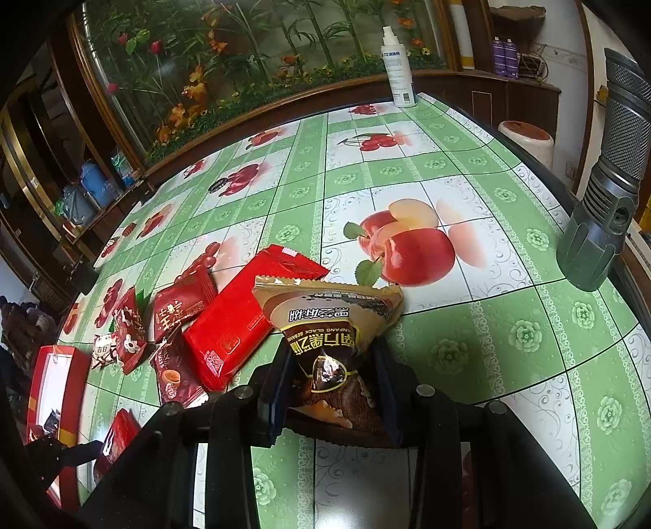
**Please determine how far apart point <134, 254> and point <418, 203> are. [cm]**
About 42.1 centimeters, straight-line.

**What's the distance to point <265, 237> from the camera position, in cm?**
The depth is 22.4 centimeters.

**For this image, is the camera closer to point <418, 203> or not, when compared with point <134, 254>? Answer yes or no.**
Yes

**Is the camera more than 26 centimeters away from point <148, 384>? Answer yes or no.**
No

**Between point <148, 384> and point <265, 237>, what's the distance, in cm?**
Close to 17.2 centimeters.

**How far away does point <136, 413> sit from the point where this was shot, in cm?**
Estimated at 13.9 centimeters.

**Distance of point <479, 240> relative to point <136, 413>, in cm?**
approx 30.5 centimeters

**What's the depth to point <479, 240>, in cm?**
Depth: 15.5 centimeters.

